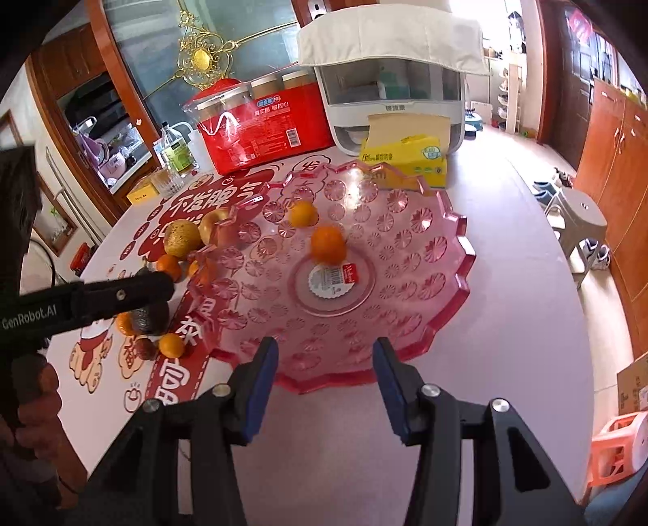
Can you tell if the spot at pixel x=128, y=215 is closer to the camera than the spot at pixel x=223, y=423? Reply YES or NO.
NO
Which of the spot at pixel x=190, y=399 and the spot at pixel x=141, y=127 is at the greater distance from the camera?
the spot at pixel x=141, y=127
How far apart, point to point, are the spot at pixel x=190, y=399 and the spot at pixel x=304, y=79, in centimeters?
56.9 centimeters
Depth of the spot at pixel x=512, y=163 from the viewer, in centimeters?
34.4 centimeters
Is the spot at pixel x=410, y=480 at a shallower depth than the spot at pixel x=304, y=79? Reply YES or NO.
YES
